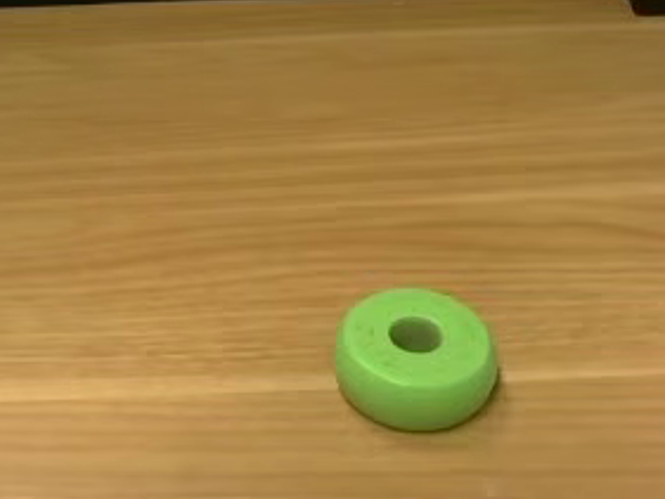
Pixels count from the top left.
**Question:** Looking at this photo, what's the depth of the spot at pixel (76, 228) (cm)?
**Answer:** ~38.5 centimeters

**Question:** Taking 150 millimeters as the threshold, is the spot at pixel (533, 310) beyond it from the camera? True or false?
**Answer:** True

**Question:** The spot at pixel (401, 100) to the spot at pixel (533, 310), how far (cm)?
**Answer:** ~17.0 centimeters

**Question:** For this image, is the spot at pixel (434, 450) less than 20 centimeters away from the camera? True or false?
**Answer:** False

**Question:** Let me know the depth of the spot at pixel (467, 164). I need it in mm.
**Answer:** ~434 millimeters

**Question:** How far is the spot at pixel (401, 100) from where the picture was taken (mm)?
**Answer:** ~484 millimeters

